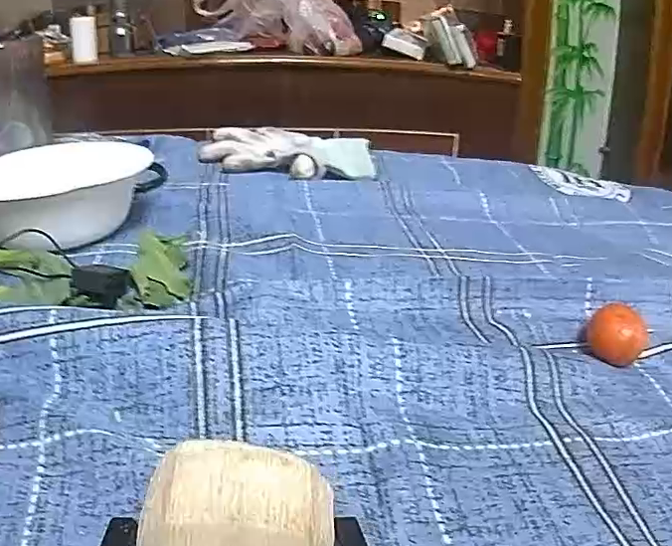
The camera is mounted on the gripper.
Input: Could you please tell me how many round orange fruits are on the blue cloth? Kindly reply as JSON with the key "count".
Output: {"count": 1}
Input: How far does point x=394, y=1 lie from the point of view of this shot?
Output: roughly 103.4 centimetres
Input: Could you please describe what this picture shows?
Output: A surface covered with a blue patterned cloth holds a white basin, some green leaves, a glove, a round orange fruit and a pale wood-coloured object in the foreground, with a cluttered wooden shelf behind.
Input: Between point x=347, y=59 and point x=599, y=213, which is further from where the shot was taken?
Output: point x=347, y=59
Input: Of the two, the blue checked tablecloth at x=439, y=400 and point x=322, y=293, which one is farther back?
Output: point x=322, y=293
